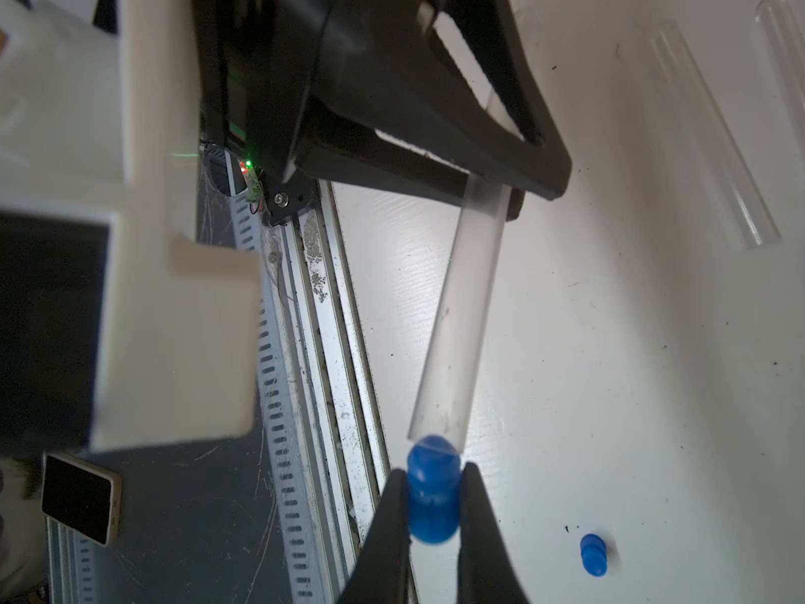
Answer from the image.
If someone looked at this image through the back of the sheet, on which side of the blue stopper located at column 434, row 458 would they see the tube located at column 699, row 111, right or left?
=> left
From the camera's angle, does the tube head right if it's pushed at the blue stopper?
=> no
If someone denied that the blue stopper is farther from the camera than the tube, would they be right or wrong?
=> right
